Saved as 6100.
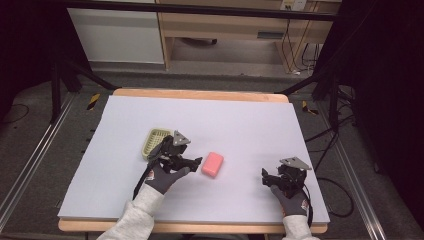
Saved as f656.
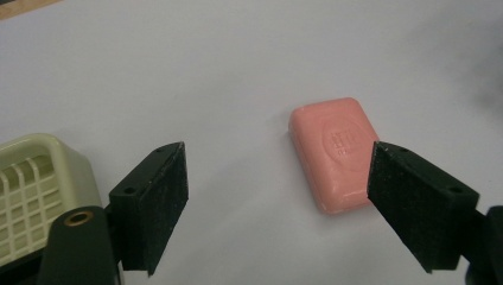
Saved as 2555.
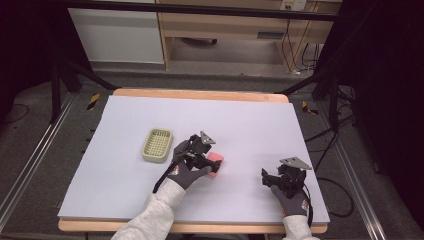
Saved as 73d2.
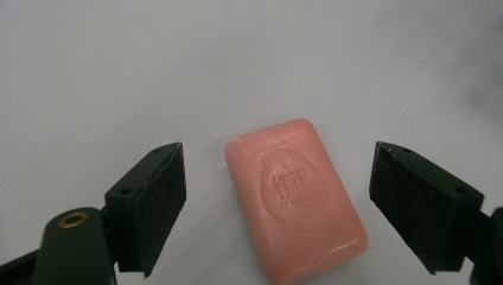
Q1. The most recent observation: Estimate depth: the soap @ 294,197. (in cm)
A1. 12.7

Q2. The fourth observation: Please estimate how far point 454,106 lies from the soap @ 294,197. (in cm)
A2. 14.4

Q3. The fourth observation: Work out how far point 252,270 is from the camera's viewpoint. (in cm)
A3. 13.9

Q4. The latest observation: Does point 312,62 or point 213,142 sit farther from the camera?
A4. point 312,62

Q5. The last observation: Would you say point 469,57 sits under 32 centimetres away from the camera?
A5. Yes.

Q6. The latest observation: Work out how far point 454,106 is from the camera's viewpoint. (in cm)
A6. 18.0

